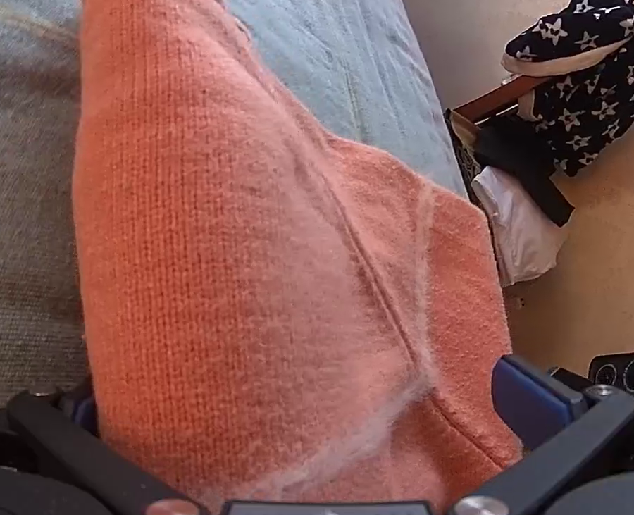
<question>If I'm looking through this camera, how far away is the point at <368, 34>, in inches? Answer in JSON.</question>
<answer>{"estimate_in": 18.3}</answer>
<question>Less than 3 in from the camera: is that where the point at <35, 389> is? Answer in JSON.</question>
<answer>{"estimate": false}</answer>
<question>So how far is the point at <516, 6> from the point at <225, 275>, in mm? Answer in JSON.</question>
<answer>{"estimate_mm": 1688}</answer>
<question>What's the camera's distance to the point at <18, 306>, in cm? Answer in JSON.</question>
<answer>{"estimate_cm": 13.3}</answer>
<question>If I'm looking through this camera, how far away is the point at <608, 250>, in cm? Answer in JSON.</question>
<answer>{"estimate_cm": 131.4}</answer>
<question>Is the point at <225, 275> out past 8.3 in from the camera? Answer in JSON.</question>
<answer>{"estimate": false}</answer>
